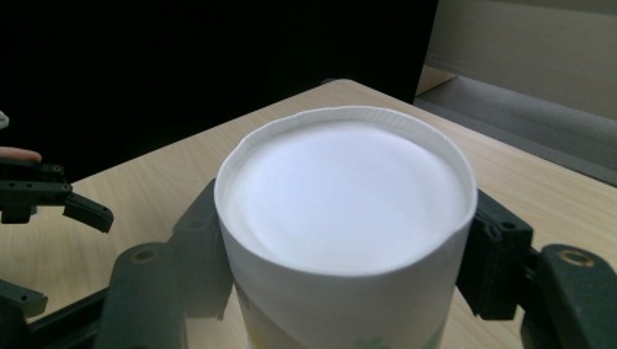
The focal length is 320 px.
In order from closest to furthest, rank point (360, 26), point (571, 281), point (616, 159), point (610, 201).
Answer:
point (571, 281)
point (610, 201)
point (360, 26)
point (616, 159)

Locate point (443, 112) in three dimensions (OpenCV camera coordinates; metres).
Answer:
(0.812, -0.370, 1.897)

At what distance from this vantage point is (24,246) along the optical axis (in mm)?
338

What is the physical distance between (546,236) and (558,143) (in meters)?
1.700

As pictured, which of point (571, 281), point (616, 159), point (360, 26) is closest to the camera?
point (571, 281)

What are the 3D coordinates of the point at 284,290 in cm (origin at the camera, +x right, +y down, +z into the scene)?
(-0.5, 2.2, 6.1)

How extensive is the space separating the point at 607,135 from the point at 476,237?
2.038m

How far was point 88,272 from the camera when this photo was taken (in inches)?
11.97

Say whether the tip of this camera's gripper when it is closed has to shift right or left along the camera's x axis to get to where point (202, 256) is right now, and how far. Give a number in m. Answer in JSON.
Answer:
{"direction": "left", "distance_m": 0.033}

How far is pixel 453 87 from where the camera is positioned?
207.0 centimetres

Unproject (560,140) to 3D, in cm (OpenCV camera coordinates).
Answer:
(129.7, -17.3, 160.9)

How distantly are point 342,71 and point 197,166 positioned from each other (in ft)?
2.660

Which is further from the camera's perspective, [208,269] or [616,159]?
[616,159]

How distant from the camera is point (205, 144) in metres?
0.470

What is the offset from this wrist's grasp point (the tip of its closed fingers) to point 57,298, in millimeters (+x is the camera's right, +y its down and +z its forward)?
(-235, 106, 172)

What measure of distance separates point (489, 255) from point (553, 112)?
6.896 ft

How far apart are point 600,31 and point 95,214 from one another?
162.0 cm

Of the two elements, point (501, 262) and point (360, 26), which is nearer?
point (501, 262)

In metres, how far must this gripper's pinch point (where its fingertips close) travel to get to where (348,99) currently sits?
0.460

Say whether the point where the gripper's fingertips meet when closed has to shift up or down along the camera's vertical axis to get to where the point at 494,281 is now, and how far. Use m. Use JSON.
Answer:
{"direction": "down", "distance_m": 0.018}

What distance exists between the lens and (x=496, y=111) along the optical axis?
1.841 metres

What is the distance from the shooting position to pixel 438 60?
171.8cm

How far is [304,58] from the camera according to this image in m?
0.989

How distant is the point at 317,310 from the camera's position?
0.061 metres

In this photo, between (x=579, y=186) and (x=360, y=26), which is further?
(x=360, y=26)

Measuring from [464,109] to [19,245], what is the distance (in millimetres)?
2062

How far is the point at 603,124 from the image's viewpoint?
1560 mm
